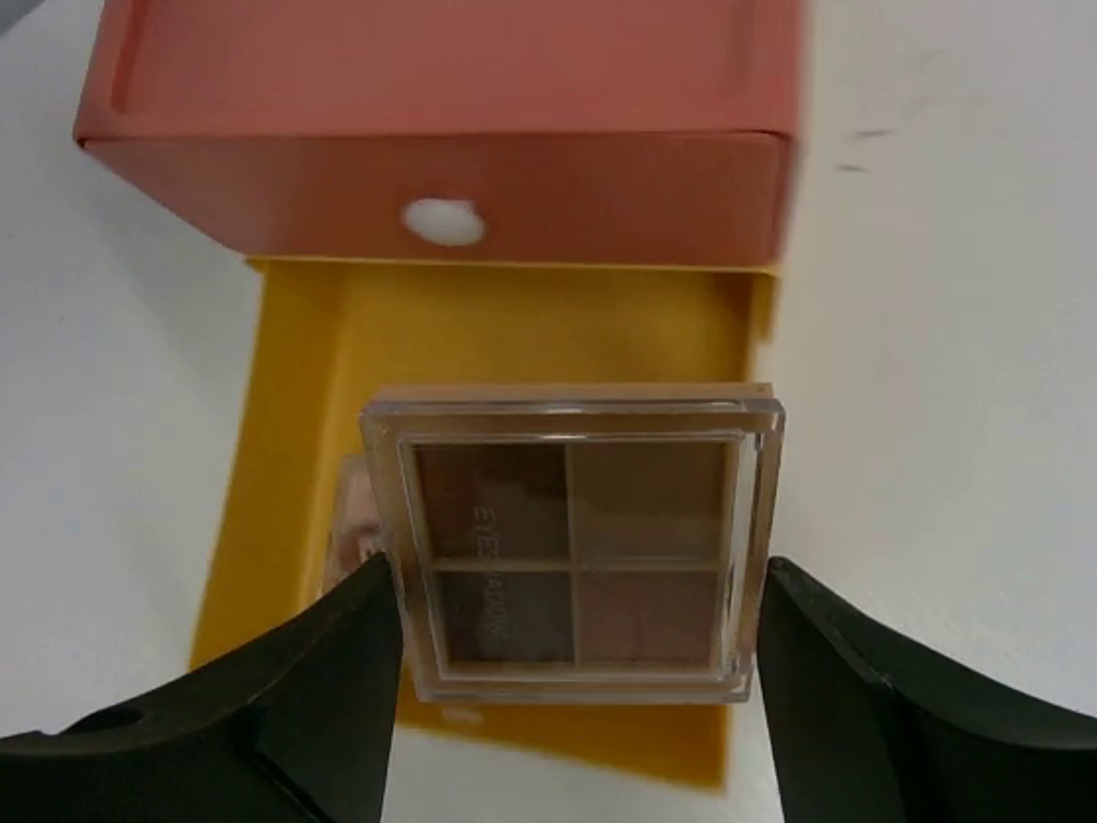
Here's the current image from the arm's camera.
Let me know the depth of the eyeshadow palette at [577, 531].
13.3 centimeters
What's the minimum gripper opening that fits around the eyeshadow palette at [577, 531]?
6.6 centimeters
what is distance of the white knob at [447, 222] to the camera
20.7 centimeters
